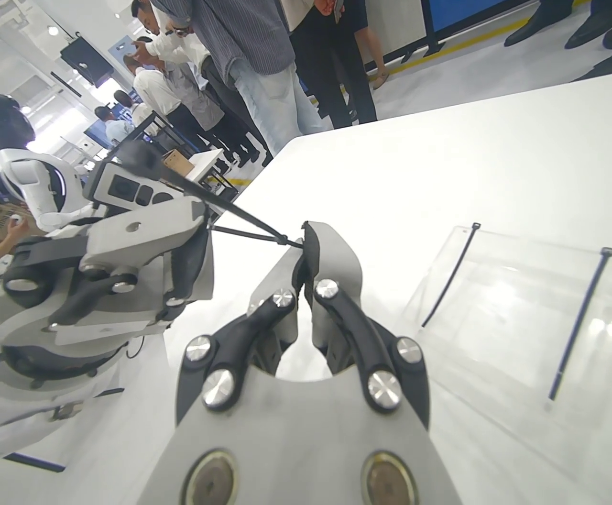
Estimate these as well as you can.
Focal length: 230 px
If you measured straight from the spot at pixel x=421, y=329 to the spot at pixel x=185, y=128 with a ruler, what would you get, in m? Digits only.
3.021
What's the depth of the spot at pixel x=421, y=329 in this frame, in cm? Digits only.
19.0
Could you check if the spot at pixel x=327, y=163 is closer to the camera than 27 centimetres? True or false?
False
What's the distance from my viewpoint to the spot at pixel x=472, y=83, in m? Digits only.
1.273
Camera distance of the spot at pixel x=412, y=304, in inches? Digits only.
8.1
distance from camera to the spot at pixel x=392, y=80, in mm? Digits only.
1849
